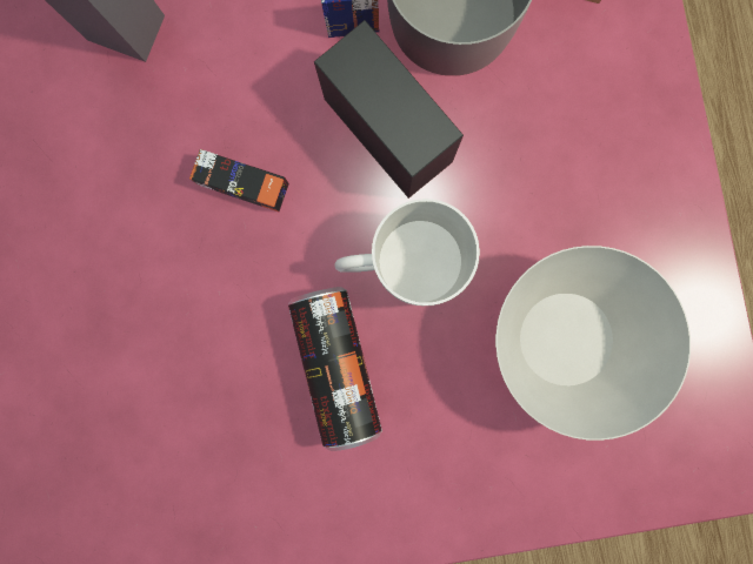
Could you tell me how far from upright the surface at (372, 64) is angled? ~90°
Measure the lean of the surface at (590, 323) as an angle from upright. ~90°
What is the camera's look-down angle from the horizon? ~86°
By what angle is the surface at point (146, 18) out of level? ~90°
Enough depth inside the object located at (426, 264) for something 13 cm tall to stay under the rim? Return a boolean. false
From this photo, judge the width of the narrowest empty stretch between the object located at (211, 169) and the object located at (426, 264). ~8 cm
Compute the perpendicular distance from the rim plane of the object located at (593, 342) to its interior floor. ~7 cm
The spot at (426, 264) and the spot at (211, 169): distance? ~21 cm
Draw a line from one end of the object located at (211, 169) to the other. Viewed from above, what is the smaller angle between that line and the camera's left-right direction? ~19°
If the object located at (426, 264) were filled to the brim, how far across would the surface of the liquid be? ~8 cm
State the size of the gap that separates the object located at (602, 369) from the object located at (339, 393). ~11 cm
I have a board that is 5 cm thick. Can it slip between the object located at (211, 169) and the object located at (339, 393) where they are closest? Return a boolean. true
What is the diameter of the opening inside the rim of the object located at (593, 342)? ~15 cm
